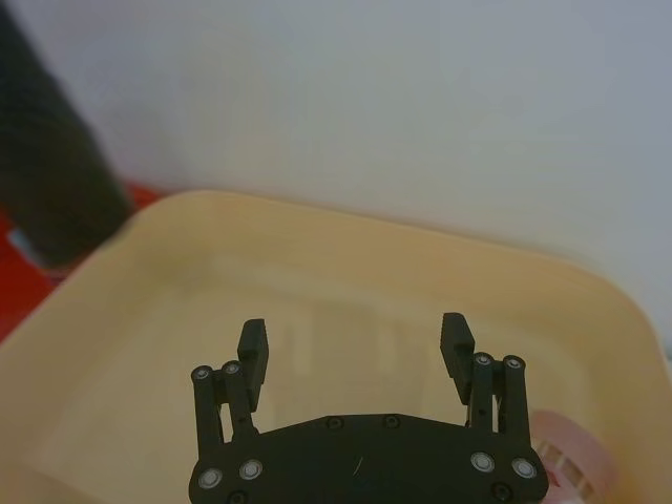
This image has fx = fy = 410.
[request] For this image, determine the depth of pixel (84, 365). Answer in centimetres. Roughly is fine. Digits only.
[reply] 28
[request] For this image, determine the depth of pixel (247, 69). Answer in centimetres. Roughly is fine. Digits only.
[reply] 26
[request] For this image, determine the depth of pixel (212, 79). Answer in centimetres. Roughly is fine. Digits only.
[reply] 27
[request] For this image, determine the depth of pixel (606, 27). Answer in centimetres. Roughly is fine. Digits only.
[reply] 19
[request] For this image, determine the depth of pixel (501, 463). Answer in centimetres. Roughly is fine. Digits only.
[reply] 10
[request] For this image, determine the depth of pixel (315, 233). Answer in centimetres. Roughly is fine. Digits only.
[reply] 32
